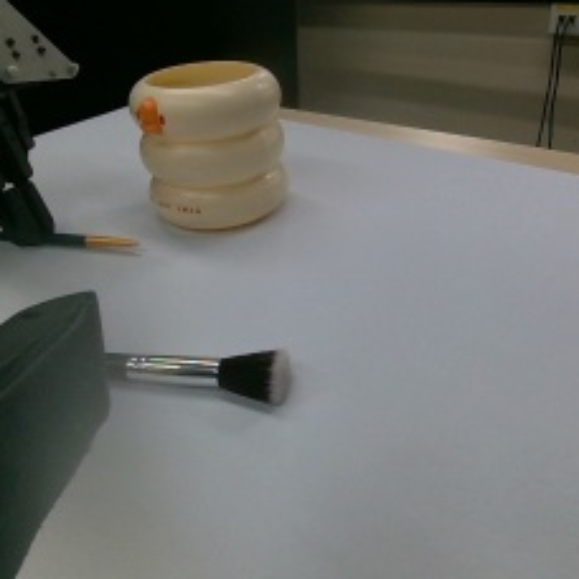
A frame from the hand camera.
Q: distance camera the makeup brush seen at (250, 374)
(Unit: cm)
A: Maybe 24.3 centimetres.
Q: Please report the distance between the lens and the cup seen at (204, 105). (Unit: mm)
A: 339 millimetres from the camera.
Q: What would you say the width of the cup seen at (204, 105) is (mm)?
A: 96 millimetres
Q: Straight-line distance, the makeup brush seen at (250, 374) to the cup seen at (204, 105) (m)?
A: They're about 0.181 metres apart.
